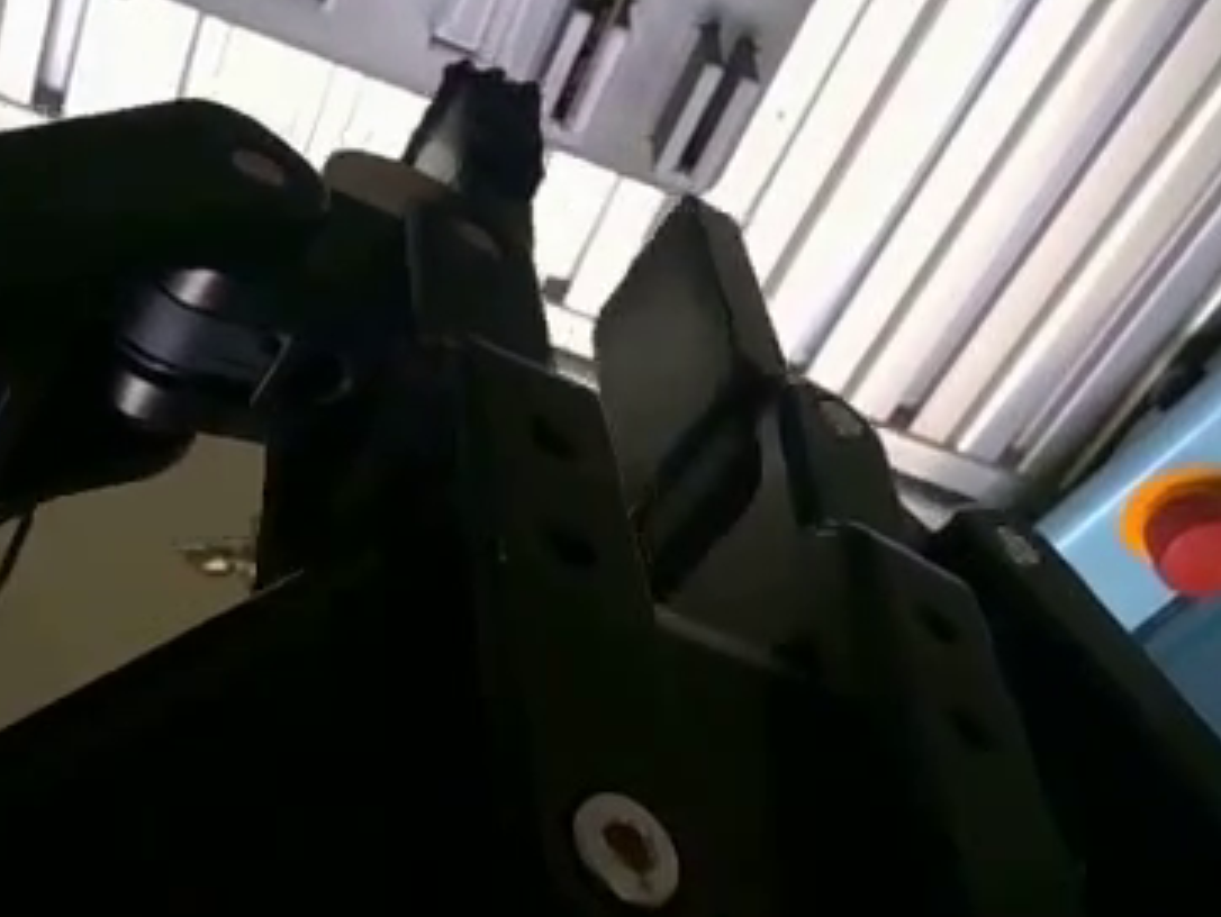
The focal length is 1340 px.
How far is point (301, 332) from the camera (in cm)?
10.5
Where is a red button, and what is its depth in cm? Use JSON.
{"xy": [1202, 537], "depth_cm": 36.6}
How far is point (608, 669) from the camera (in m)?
0.072
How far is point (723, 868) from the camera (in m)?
0.064
